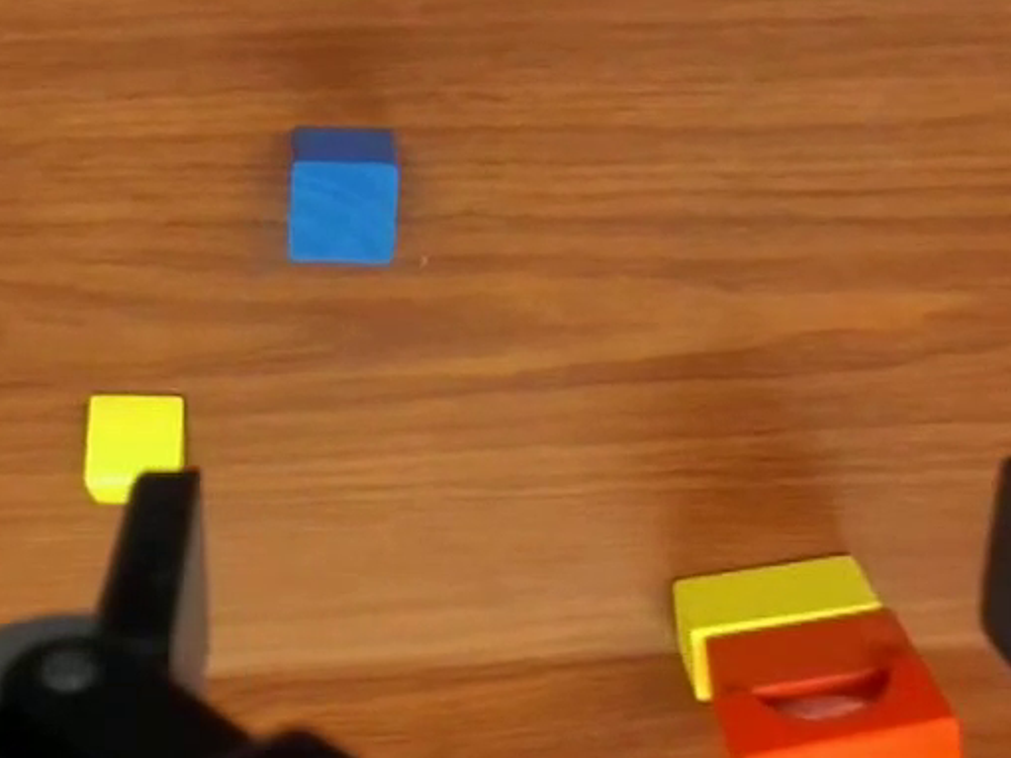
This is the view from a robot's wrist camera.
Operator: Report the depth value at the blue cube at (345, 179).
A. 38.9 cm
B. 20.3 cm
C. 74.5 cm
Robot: A
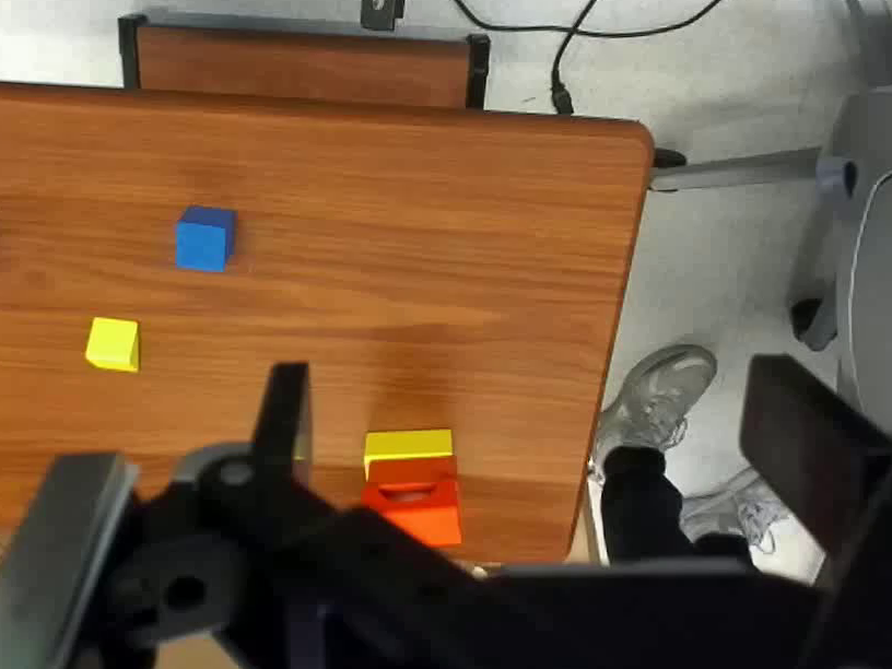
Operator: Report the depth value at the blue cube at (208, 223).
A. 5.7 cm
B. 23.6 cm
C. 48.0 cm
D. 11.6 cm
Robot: C
